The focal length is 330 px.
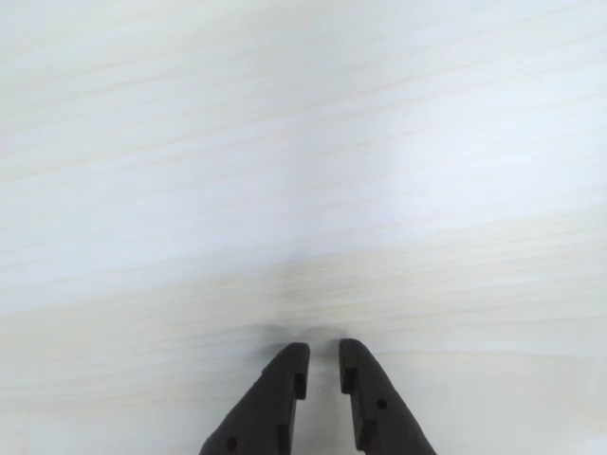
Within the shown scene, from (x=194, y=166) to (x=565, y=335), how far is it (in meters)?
0.140

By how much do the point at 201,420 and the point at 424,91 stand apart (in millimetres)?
143

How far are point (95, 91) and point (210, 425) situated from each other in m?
0.137

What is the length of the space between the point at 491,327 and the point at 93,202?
153mm

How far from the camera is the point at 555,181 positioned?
0.107m

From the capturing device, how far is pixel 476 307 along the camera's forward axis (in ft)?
0.364

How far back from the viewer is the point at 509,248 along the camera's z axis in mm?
109

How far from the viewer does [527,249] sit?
109 millimetres

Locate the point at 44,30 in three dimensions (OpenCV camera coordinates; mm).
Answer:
(-97, -91, 136)

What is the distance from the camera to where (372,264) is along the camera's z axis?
116 mm

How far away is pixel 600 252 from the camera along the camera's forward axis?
0.105 m

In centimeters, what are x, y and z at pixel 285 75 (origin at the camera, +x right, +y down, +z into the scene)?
(0.3, -6.4, 12.1)

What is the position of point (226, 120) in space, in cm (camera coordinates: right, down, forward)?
(-1.9, -4.8, 12.3)

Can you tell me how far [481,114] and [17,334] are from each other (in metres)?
0.195

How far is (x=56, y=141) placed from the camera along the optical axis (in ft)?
0.440

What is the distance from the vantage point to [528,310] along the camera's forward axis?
108mm

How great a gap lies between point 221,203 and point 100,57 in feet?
0.255

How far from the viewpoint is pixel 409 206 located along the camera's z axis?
0.114 meters
